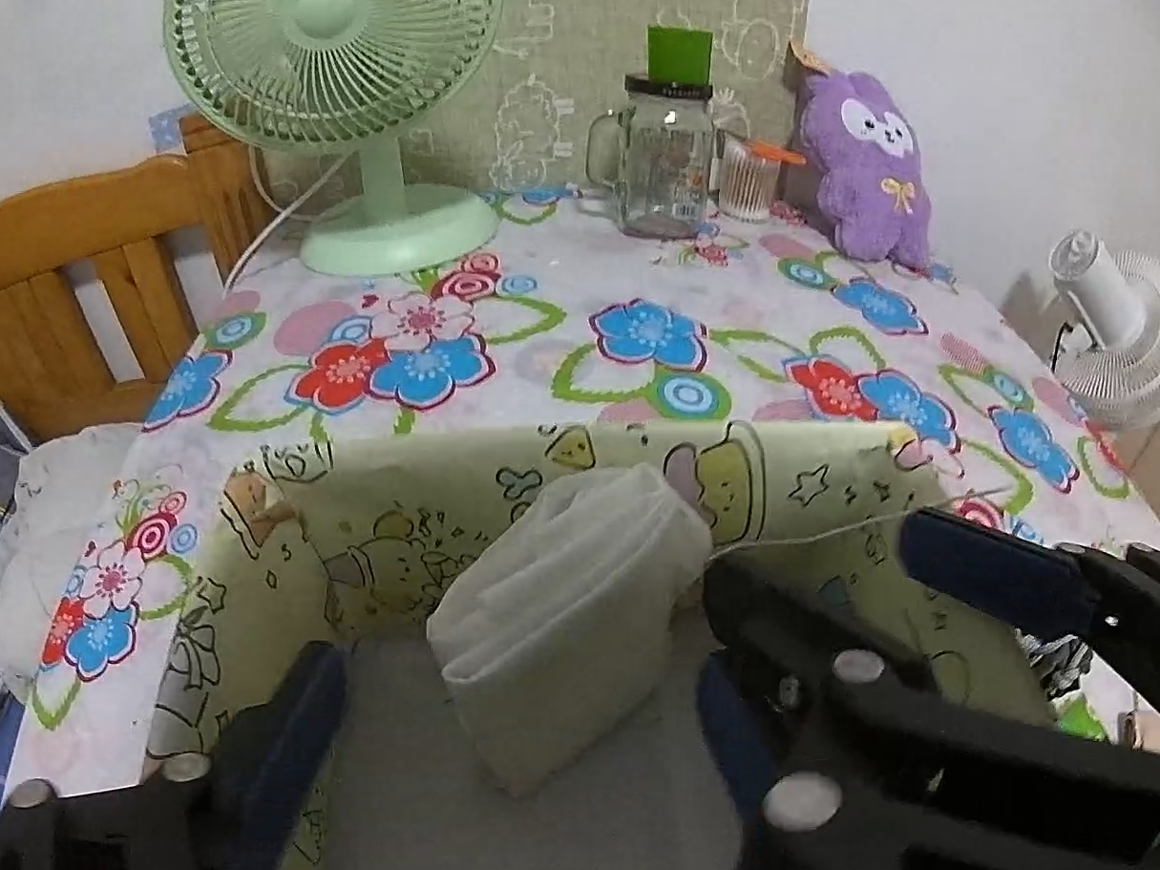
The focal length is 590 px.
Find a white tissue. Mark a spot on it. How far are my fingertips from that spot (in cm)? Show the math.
Where the fingertips would meet: pixel (515, 649), depth ≈ 13.1 cm
White tissue: pixel (550, 637), depth ≈ 11.6 cm
Ahead = object depth - fingertip depth = 11.6 - 13.1 = -1.5 cm
Right of the fingertips ≈ 0.7 cm
Down from the fingertips ≈ -0.6 cm
Distance = √(ahead² + right² + down²) = √((-1.5)² + 0.7² + (-0.6)²) = 1.8 cm
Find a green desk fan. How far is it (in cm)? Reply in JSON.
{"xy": [359, 33], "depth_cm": 25.4}
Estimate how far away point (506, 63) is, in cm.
45.2
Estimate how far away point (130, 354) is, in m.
0.635
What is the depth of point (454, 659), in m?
0.112
